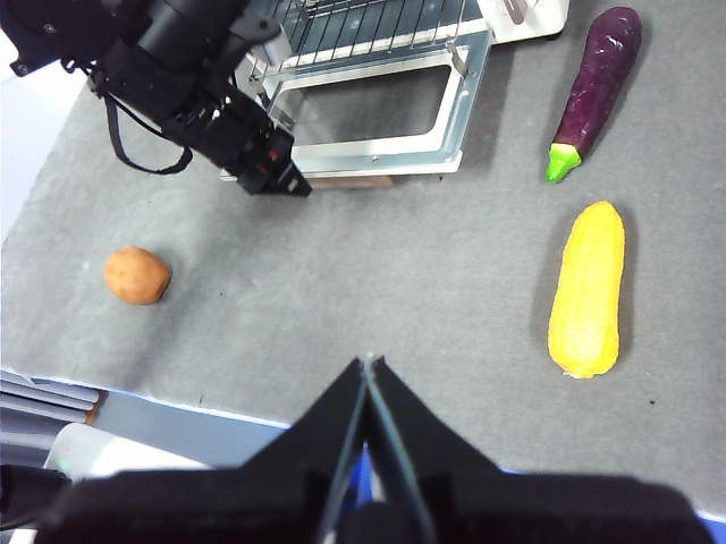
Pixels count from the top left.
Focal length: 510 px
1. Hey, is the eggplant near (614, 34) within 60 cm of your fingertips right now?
yep
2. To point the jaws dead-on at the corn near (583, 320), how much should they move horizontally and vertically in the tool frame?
right: 14.5 cm; down: 8.6 cm
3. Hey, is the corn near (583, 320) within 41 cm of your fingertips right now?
yep
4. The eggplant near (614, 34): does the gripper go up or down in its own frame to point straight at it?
up
